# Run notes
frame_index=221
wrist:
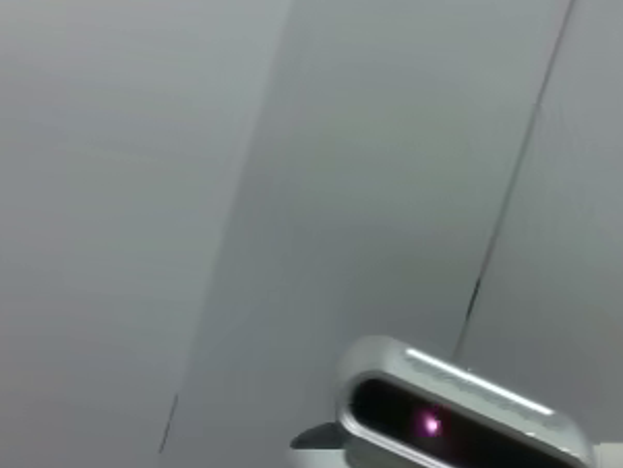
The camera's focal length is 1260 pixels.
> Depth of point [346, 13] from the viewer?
0.893 metres.
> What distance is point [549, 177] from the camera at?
0.982 metres.
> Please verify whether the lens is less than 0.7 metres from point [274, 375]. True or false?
False.
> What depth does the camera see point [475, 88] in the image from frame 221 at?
0.936 metres.
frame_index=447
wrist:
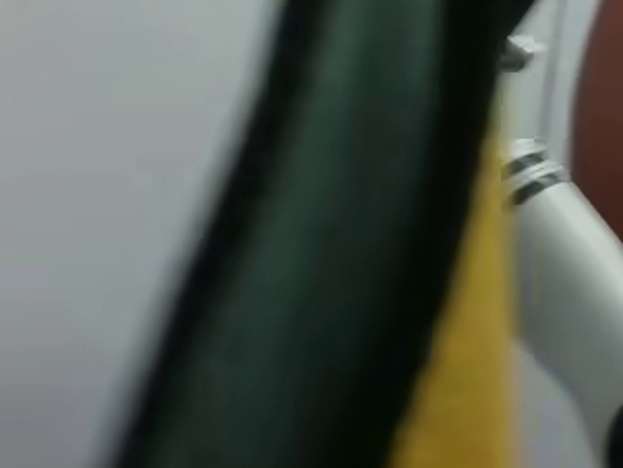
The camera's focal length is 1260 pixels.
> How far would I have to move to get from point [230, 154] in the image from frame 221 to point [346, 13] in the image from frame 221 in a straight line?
0.131 metres.
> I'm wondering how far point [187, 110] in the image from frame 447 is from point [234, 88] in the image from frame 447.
0.038 metres.
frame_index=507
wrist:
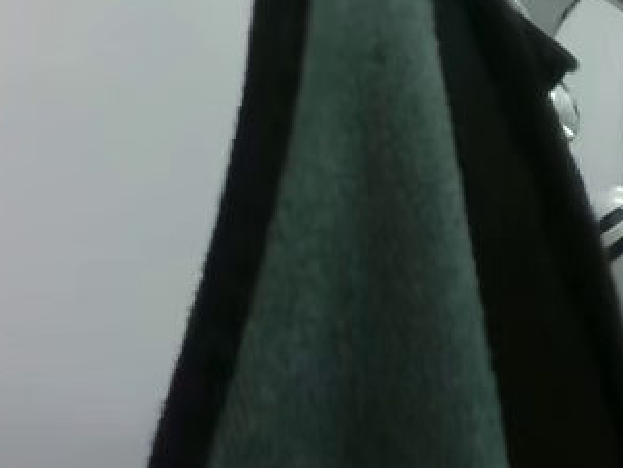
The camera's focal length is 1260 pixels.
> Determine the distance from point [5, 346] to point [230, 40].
0.271 metres.
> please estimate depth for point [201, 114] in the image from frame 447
0.882 metres.
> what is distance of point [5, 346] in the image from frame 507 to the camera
0.851 metres.
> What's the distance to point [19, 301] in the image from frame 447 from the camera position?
0.832 metres.
